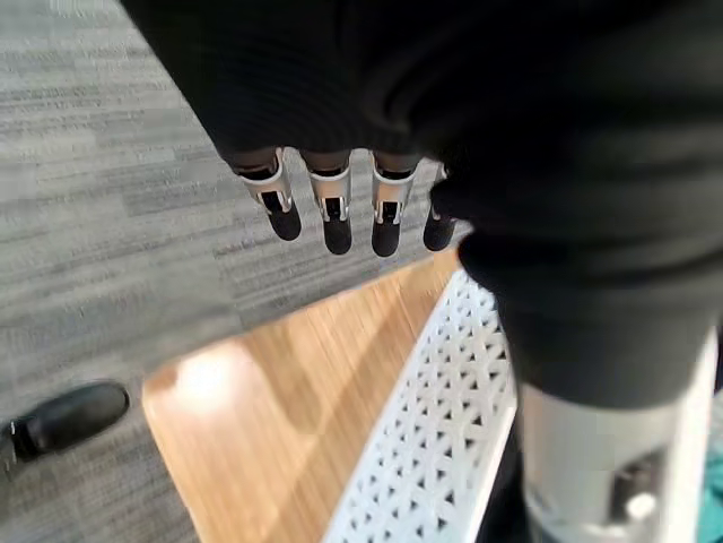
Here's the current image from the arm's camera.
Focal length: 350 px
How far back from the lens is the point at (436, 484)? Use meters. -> 0.141 meters
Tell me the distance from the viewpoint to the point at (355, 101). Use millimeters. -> 66 millimeters
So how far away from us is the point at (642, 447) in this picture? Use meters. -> 0.062 meters
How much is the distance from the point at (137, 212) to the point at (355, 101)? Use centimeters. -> 59.5 centimeters
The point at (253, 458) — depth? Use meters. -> 0.181 meters
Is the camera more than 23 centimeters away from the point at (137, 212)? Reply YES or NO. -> YES
